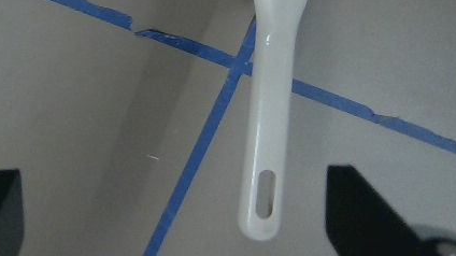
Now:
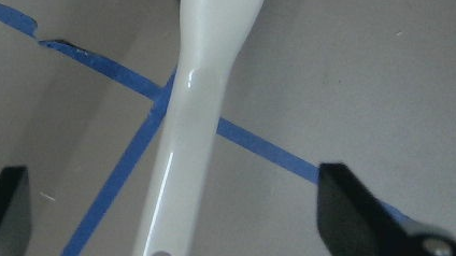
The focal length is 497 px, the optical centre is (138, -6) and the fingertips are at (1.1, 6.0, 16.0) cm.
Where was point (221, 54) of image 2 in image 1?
[289, 18]
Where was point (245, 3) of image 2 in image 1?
out of view
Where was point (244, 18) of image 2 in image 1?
out of view
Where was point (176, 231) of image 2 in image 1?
[274, 153]
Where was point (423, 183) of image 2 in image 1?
[448, 107]
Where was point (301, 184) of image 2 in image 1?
[352, 120]
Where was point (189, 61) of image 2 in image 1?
[266, 28]
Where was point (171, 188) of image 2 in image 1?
[265, 122]
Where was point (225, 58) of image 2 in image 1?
[292, 22]
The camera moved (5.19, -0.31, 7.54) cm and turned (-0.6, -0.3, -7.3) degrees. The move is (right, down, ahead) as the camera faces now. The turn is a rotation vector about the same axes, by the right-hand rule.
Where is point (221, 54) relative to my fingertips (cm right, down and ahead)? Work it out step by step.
In image 1: (289, 18)
Lens distortion: small
Without the rotation = (289, 18) rotated by (0.6, 0.3, 7.3) degrees = (288, 32)
Parallax in x = 288 − 221 = 67 px
Pixels from centre = 288 − 138 = 150 px
Depth = (focal length × move right − pixels from centre × move ahead) ÷ parallax = (497 × 5.19 − 150 × 7.54) ÷ 67 = (2579.43 − 1131) ÷ 67 = 1448.43 ÷ 67 = 21.6 cm
Right of the camera = (x − centre x) × depth ÷ focal length = (221 − 138) × 21.6 ÷ 497 = 3.6 cm
Down from the camera = (y − centre y) × depth ÷ focal length = (54 − (-6)) × 21.6 ÷ 497 = 2.6 cm
From the fingertips = (right, down, depth) − fingertips = (3.6, 2.6, 21.6) − (1.1, 6.0, 16.0) = (2.5, -3.4, 5.6) cm
If I closed now, would that point be between the fingertips? no
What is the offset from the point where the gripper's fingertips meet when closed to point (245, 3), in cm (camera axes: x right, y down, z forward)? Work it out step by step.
In image 1: out of view, so can't triangulate
Depth by eye ≈ 22.0 cm
Right of the camera = (x − centre x) × depth ÷ focal length = (245 − 138) × 22.0 ÷ 497 = 4.7 cm
Down from the camera = (y − centre y) × depth ÷ focal length = (3 − (-6)) × 22.0 ÷ 497 = 0.4 cm
From the fingertips = (right, down, depth) − fingertips = (4.7, 0.4, 22.0) − (1.1, 6.0, 16.0) = (3.6, -5.6, 6.0) cm
If I closed now, would that point be between the fingertips? no
